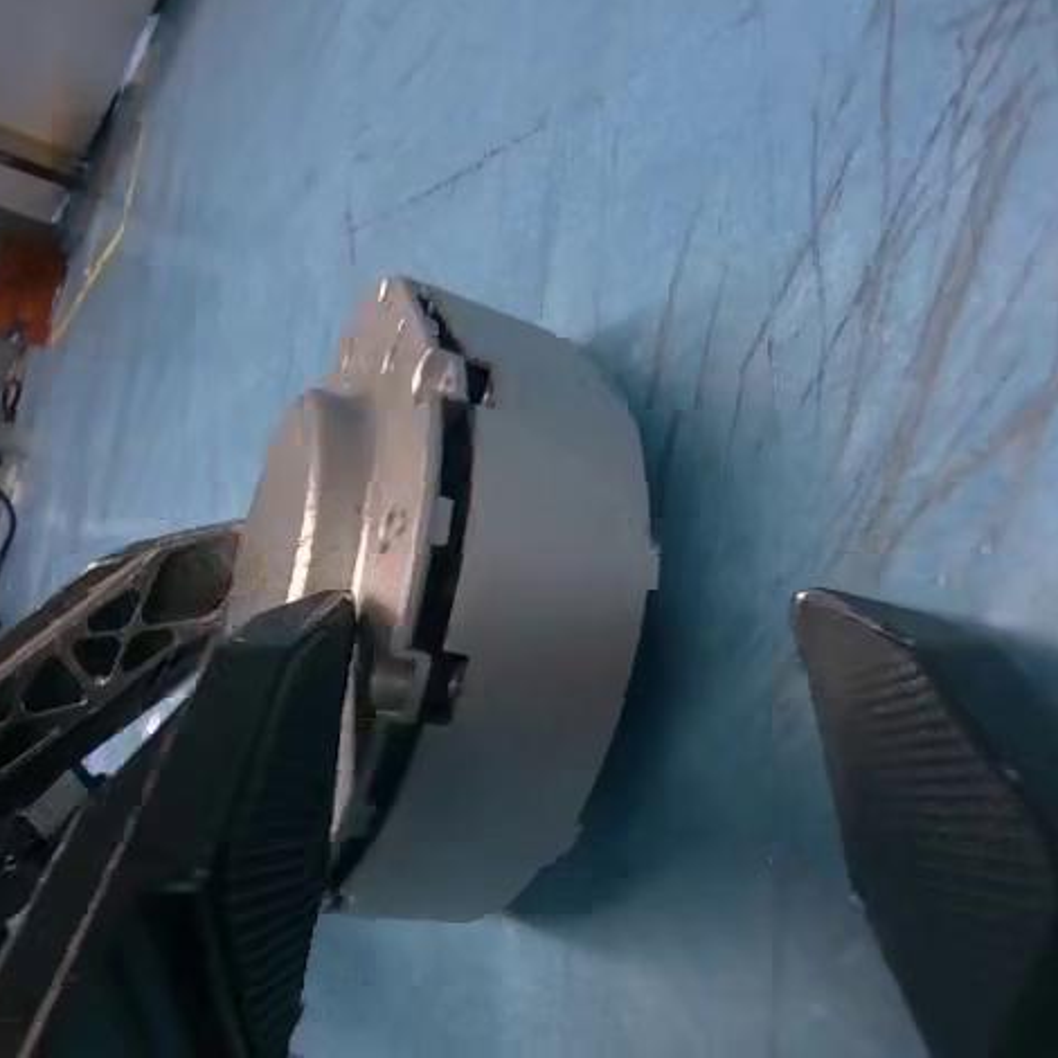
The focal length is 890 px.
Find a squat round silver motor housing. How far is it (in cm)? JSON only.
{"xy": [455, 482], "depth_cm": 9.9}
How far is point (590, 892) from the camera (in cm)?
12.6
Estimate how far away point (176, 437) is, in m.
0.388
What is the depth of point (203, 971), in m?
0.062
